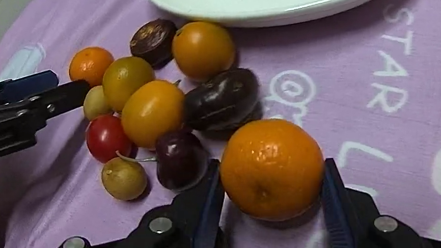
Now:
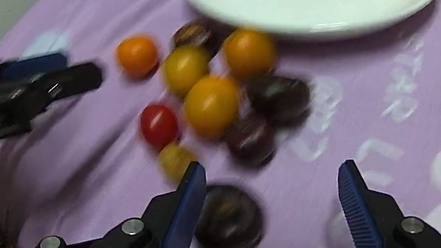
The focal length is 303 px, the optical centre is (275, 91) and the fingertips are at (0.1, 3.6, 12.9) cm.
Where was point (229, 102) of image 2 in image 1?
[169, 110]
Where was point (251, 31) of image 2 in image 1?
[211, 22]
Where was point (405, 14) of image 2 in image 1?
out of view
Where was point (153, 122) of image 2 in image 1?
[103, 135]
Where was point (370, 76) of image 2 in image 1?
[352, 61]
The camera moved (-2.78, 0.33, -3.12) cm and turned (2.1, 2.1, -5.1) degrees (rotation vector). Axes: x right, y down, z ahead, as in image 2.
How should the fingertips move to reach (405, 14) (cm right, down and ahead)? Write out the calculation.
In image 1: out of view, so can't triangulate
Depth: about 19.4 cm
Right of the camera: about 9.2 cm
Down from the camera: about -5.4 cm
Offset = (right, down, depth) - fingertips = (9.2, -5.4, 19.4) - (0.1, 3.6, 12.9) = (9.1, -9.0, 6.5) cm
Between the fingers? no
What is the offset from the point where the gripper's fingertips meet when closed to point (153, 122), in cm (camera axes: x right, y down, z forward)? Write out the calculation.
In image 1: (103, 135)
Lens distortion: too large to triangulate
Depth: about 17.9 cm
Right of the camera: about -7.7 cm
Down from the camera: about 2.0 cm
Offset = (right, down, depth) - fingertips = (-7.7, 2.0, 17.9) - (0.1, 3.6, 12.9) = (-7.8, -1.6, 5.0) cm
Between the fingers? no
